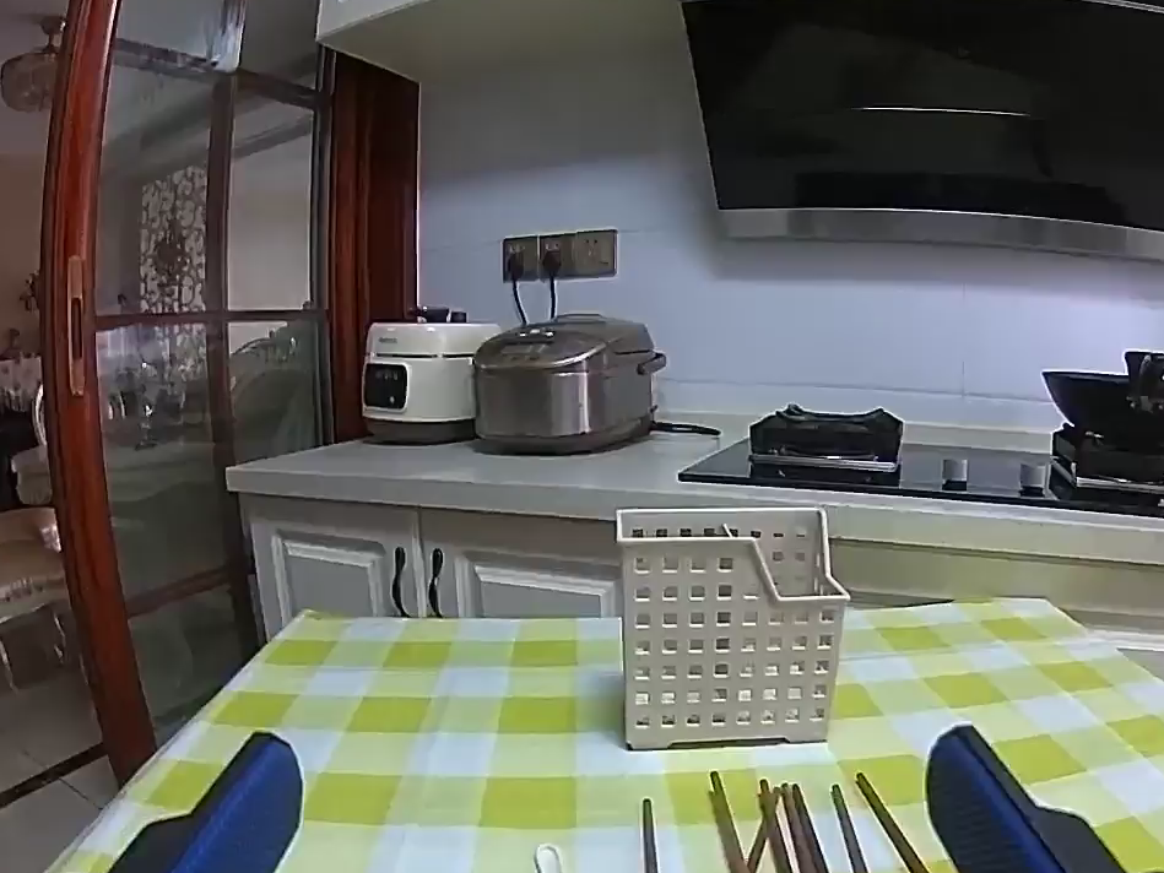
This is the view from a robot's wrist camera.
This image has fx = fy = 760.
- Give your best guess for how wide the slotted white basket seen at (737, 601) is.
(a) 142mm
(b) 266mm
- a
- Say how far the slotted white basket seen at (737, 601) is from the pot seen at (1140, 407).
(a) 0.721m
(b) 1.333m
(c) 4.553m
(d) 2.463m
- a
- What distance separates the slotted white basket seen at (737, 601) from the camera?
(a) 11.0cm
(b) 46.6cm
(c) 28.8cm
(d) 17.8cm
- b
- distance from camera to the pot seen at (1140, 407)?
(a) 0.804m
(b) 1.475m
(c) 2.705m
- a
